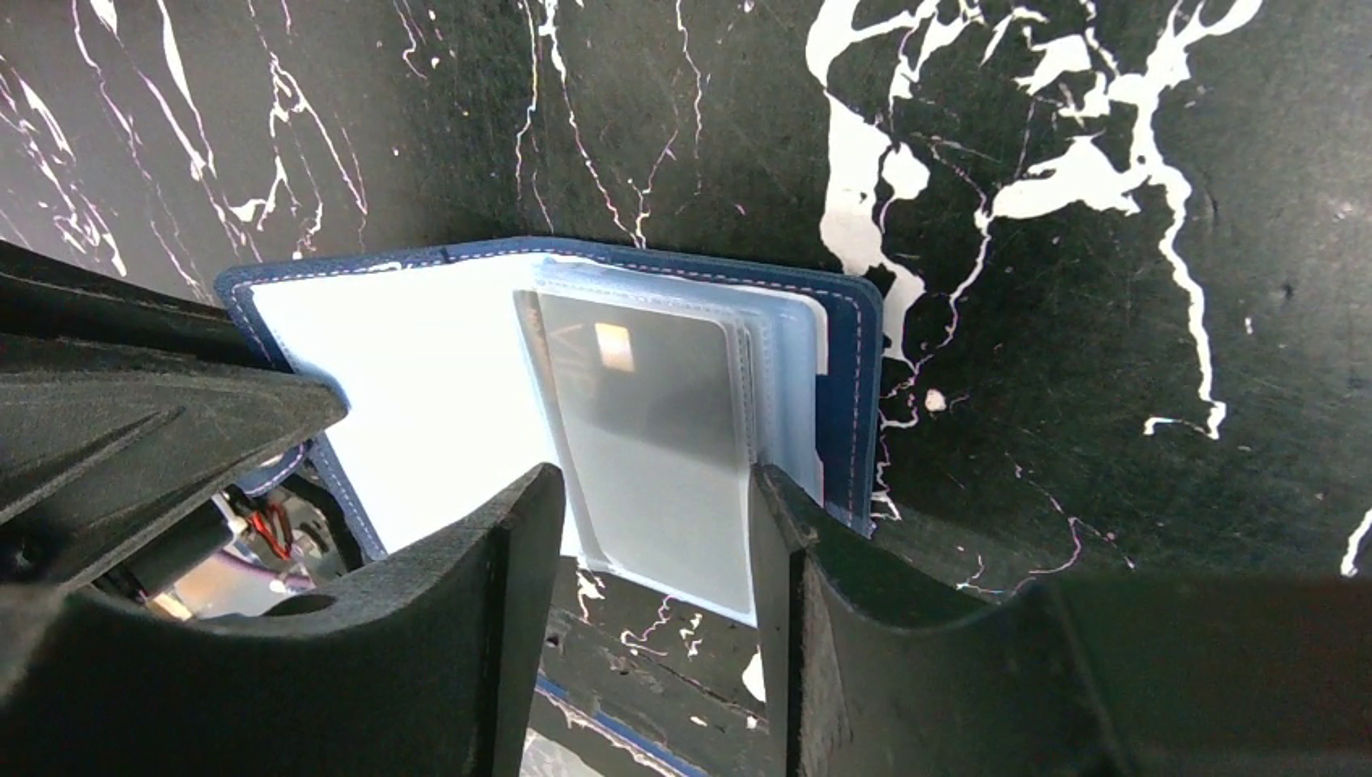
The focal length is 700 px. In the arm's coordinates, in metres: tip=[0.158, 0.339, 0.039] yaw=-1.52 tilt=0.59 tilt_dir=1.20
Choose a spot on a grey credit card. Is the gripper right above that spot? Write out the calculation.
Grey credit card: at (647, 405)
Where the gripper would land: (682, 443)
Offset right in the picture: about -0.009 m
Offset up in the picture: about 0.007 m
Picture right, in the arm's axes = (cos(yaw), sin(yaw)) = (cos(-1.52), sin(-1.52)) = (0.051, -0.999)
Picture up, in the arm's axes = (-sin(yaw), cos(yaw)) = (0.999, 0.051)
Move = offset right * picture right + offset up * picture up = -0.009 * (0.051, -0.999) + 0.007 * (0.999, 0.051) = (0.007, 0.009) m
Goal = tip + move = (0.158, 0.339) + (0.007, 0.009) = (0.165, 0.348) m
Distance to move = sqrt(0.007^2 + 0.009^2) = 0.011 m
Lined up (within 0.02 m)? 0.011 < 0.02, so yes
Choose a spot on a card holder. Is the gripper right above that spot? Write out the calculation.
Card holder: at (405, 389)
Where the gripper would land: (682, 443)
Offset right in the picture: about -0.076 m
Offset up in the picture: about -0.005 m (as if seen from straight overhead; perspective puts the point's pixel above the landing spot)
Picture right, in the arm's axes = (cos(yaw), sin(yaw)) = (cos(-1.52), sin(-1.52)) = (0.051, -0.999)
Picture up, in the arm's axes = (-sin(yaw), cos(yaw)) = (0.999, 0.051)
Move = offset right * picture right + offset up * picture up = -0.076 * (0.051, -0.999) + (-0.005) * (0.999, 0.051) = (-0.009, 0.076) m
Goal = tip + move = (0.158, 0.339) + (-0.009, 0.076) = (0.149, 0.415) m
Distance to move = sqrt((-0.009)^2 + 0.076^2) = 0.077 m
Lined up (within 0.02 m)? 0.077 >= 0.02, so no
